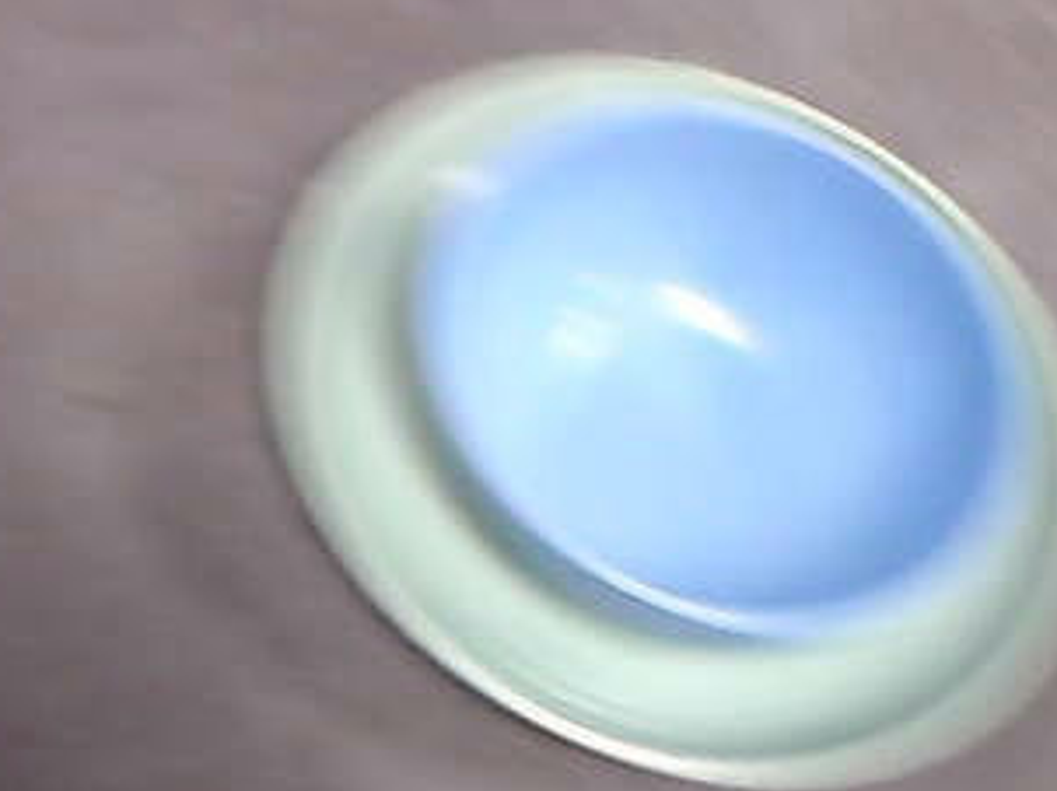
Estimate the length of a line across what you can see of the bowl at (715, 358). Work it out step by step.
Actual size: about 15.0 cm
Edges: (420, 260), (1011, 468)
Size in the image = sqrt((1011 - 420)^2 + (468 - 260)^2) = 627 px
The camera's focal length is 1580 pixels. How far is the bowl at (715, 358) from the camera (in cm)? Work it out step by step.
Distance = focal length * actual size / size in the image = 1580 * 15.0 / 627 = 37.8 cm
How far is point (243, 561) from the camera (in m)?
0.364
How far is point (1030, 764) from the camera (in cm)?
39.3
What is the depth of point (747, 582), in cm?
38.2
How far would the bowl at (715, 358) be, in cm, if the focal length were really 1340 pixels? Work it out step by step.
Distance = focal length * actual size / size in the image = 1340 * 15.0 / 627 = 32.1 cm
